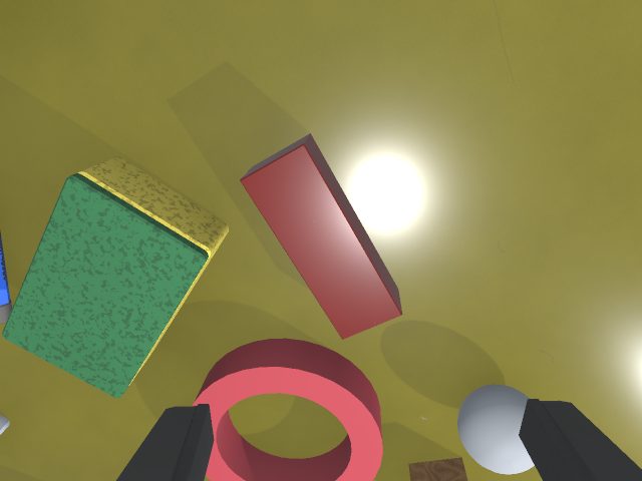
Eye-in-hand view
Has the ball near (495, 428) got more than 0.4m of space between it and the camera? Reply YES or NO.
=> NO.
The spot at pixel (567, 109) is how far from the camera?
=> Around 0.182m.
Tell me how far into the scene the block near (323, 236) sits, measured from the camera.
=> Depth: 0.188m.
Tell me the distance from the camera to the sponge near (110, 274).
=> I'd estimate 0.189m.
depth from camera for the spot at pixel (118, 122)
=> It's roughly 0.201m from the lens.
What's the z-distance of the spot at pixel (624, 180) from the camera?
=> That's 0.192m.
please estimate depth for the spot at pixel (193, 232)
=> Roughly 0.191m.
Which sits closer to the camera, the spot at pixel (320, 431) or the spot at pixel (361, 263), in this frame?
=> the spot at pixel (361, 263)
